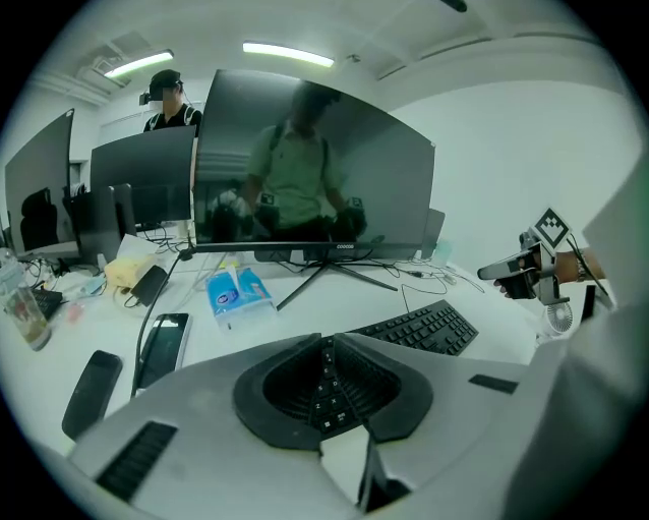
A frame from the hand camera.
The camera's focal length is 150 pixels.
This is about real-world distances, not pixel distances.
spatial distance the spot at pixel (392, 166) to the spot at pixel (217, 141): 38cm.
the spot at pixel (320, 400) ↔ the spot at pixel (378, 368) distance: 15cm.
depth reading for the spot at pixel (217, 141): 19cm.
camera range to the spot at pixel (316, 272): 40cm.
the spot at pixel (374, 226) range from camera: 37cm.
